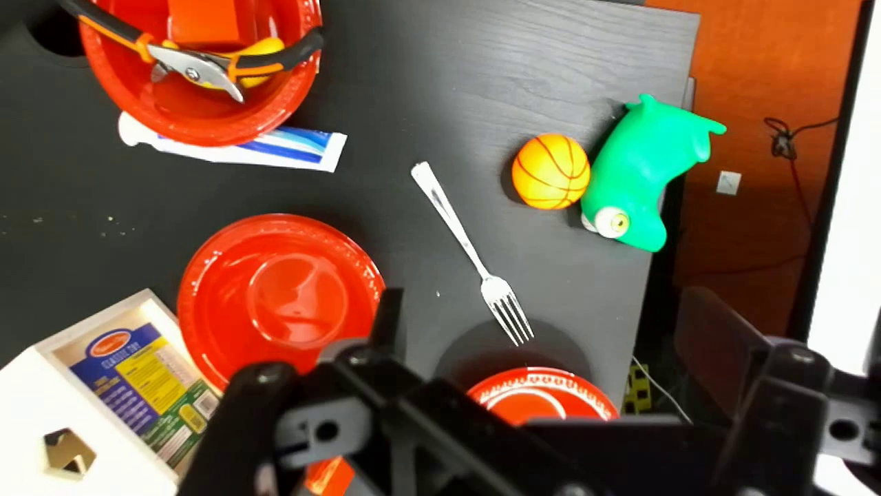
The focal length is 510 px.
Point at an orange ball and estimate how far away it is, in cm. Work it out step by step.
Pixel: (551, 170)
Edges: (511, 171), (590, 171)
Apparent size = 590 - 511 = 79 px
Physical size ≈ 6.3 cm
Depth = focal length · physical size / apparent size = 510 · 6.3 / 79 = 40.7 cm
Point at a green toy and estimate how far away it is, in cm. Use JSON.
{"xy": [644, 171], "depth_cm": 40.5}
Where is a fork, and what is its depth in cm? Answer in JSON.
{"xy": [473, 253], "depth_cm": 46.9}
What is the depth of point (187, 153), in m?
0.418
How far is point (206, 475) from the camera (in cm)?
8.1
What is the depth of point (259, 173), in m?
0.448
